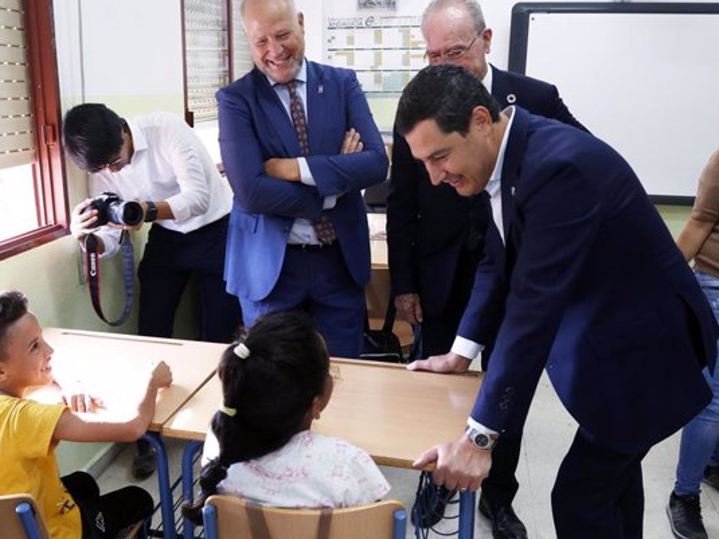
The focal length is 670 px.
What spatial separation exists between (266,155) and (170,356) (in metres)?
0.66

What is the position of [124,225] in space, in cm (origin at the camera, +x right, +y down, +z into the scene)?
(-79, -15, 222)

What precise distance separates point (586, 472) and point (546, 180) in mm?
688

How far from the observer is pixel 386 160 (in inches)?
79.9

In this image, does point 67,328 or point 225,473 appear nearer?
point 225,473

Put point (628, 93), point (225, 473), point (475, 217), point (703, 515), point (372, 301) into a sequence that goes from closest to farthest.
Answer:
point (225, 473) < point (475, 217) < point (703, 515) < point (372, 301) < point (628, 93)

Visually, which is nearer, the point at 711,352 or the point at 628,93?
the point at 711,352

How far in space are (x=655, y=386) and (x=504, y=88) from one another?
1.11 metres

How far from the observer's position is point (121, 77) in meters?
2.67

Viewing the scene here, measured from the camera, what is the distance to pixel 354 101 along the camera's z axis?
82.4 inches

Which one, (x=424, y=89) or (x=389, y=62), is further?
(x=389, y=62)

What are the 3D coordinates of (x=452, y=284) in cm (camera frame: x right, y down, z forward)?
(30, 5, 214)

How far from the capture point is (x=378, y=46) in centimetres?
467

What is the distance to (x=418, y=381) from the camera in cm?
176

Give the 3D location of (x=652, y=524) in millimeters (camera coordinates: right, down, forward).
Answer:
(1026, 895, 2374)

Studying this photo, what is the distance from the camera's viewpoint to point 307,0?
184 inches

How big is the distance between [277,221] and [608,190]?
102 centimetres

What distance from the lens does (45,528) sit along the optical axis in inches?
47.9

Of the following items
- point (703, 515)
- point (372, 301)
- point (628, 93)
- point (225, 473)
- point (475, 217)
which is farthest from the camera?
point (628, 93)

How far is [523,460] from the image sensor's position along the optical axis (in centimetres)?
280

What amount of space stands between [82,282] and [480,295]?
1.57m

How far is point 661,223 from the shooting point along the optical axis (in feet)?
4.34

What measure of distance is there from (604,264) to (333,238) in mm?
924
